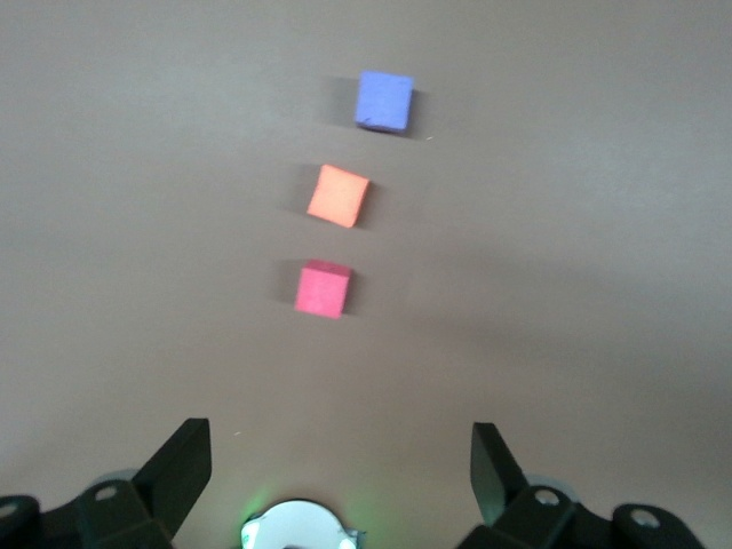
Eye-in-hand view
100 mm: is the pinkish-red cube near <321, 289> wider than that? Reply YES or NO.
NO
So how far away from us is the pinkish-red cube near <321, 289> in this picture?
582 mm
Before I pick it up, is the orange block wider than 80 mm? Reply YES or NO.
NO
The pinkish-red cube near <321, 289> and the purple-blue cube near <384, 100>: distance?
247 mm
